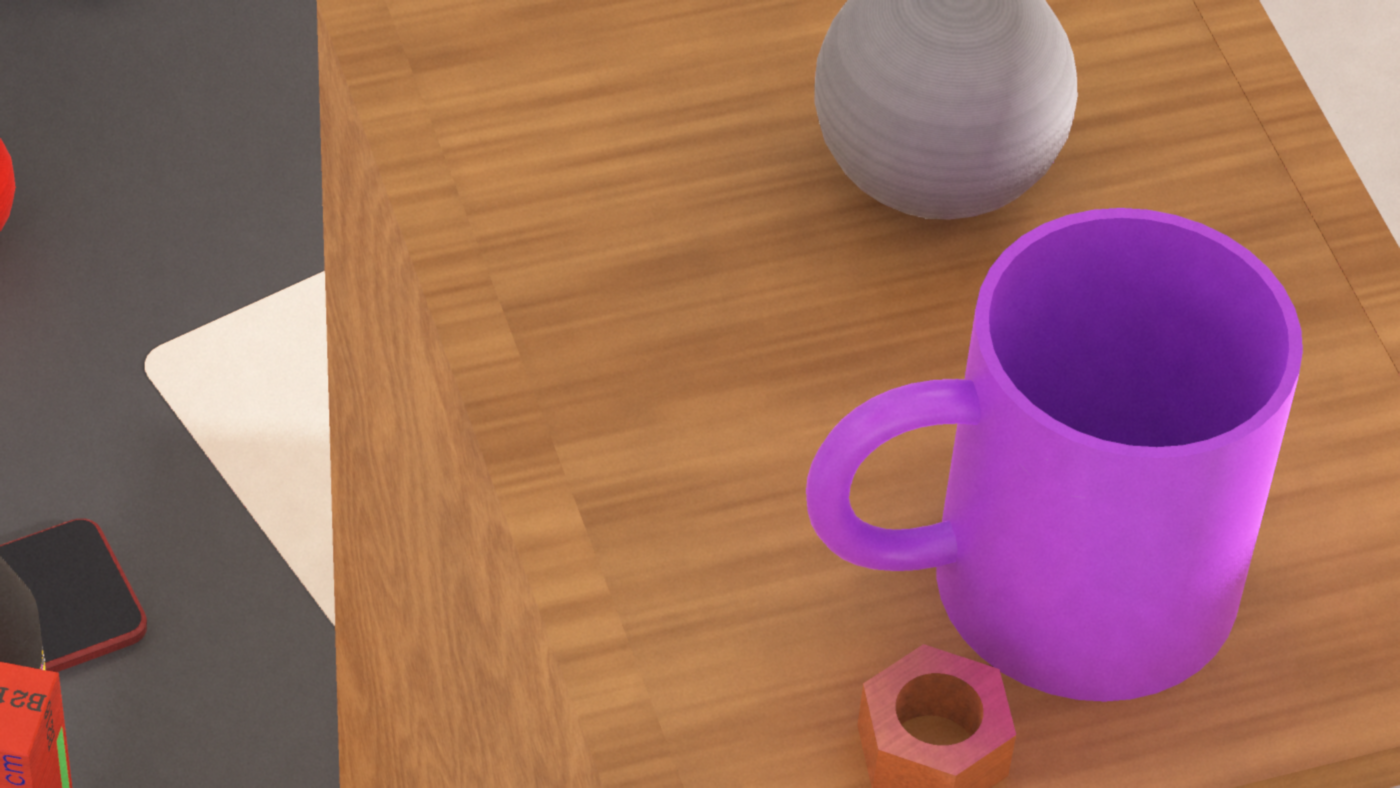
Q: distance camera the ball seen at (945, 100)
(in centimeters) Just the number.
A: 100
Q: The nut seen at (943, 696) further away than the spot at (81, 636)? Answer yes or no.
A: No.
Q: Less than 240 centimetres from the camera: is that where the spot at (70, 658) is? Answer yes or no.
A: Yes.
Q: From the camera, how far is the spot at (1123, 582) (centimeters)? Just the number.
A: 92
Q: Which is nearer to us in this shot, the mug seen at (1067, 508) or the spot at (1334, 201)?
A: mug seen at (1067, 508)
